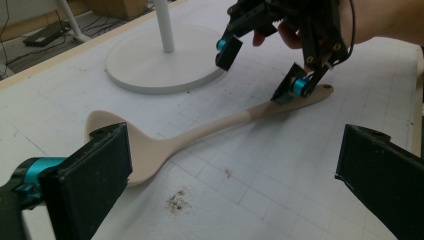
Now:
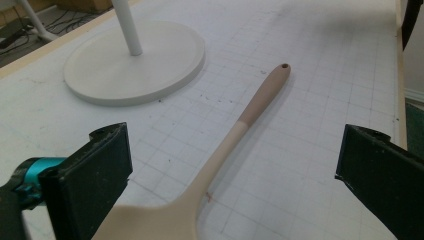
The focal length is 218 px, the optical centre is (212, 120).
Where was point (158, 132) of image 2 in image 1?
[185, 118]
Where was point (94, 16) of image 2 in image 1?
[124, 22]
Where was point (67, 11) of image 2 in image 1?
[101, 16]
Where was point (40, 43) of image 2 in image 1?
[74, 44]
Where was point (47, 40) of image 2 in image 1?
[81, 41]
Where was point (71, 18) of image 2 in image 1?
[104, 23]
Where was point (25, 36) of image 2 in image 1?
[62, 37]
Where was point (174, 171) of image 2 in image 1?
[198, 151]
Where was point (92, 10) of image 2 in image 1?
[123, 16]
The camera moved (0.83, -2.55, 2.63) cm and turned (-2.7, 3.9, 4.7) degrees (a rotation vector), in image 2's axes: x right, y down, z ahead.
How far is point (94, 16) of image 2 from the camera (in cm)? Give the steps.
Match in image 1: (124, 22)
Lens distortion: small
Corrected for the turn = (124, 22) rotated by (2.7, -3.9, -4.7) degrees = (95, 15)
Disparity in x = 95 - 94 = 1 px, too small to triangulate
Estimated depth ≈ 189.3 cm
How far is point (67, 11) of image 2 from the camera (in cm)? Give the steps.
Match in image 1: (101, 16)
Lens distortion: small
Corrected for the turn = (101, 16) rotated by (2.7, -3.9, -4.7) degrees = (69, 9)
Disparity in x = 69 - 67 = 2 px, too small to triangulate
Estimated depth ≈ 199.6 cm
